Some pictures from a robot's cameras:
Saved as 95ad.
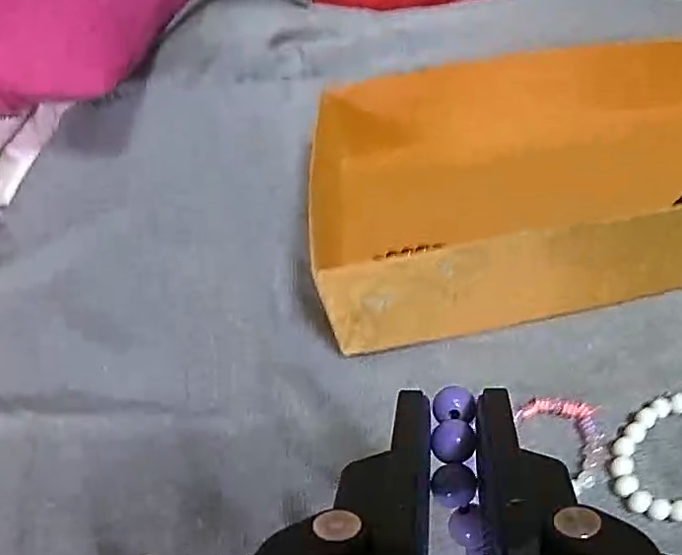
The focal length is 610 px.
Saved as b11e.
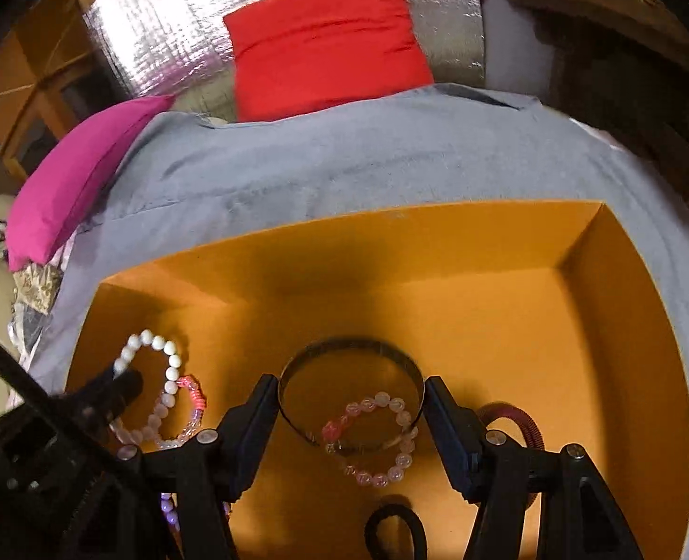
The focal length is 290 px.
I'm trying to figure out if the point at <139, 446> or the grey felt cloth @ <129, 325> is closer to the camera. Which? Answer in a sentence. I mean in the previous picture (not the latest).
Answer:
The nearer to the camera, of the point at <139, 446> and the grey felt cloth @ <129, 325>, is the point at <139, 446>.
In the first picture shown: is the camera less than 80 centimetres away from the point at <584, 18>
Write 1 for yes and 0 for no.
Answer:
1
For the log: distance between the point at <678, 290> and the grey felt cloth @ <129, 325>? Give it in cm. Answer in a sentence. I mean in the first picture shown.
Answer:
The vector from the point at <678, 290> to the grey felt cloth @ <129, 325> has a length of 33.7 centimetres.
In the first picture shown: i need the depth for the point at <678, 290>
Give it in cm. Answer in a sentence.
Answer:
As far as I can tell, the point at <678, 290> is 29.5 centimetres from the camera.
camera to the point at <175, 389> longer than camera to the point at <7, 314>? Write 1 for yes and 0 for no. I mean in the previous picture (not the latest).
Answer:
0
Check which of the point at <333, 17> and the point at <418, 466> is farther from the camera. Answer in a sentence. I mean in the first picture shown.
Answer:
Looking at the point at <333, 17> and the point at <418, 466>, the one further back is the point at <333, 17>.
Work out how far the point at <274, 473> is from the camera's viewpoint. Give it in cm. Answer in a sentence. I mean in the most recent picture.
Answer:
The point at <274, 473> sits 12.6 centimetres from the camera.
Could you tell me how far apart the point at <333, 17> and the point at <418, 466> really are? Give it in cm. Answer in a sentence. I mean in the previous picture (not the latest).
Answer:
The vector from the point at <333, 17> to the point at <418, 466> has a length of 68.9 centimetres.
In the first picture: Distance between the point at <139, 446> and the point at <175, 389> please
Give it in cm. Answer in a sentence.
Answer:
The point at <139, 446> and the point at <175, 389> sit about 4.0 centimetres from each other.
